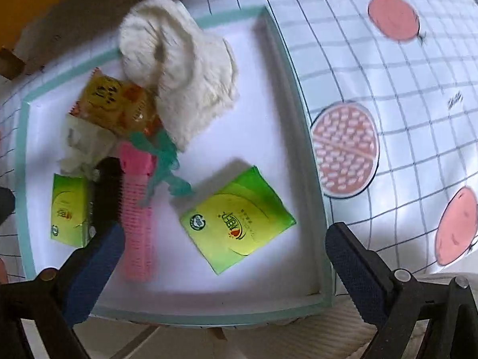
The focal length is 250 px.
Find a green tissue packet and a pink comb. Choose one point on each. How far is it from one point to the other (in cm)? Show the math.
Green tissue packet: pixel (246, 214), depth: about 15.1 cm
Pink comb: pixel (137, 164), depth: about 16.8 cm
Offset in the image plane: about 8.2 cm
Depth offset = 16.8 - 15.1 = 1.7 cm
Straight-line distance = sqrt(offset in the image plane^2 + depth offset^2) = sqrt(8.2^2 + 1.7^2) = 8.4 cm
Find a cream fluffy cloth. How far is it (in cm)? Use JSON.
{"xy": [188, 64], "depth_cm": 14.4}
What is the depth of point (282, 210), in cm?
14.9
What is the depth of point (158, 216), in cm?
18.8
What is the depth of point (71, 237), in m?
0.17
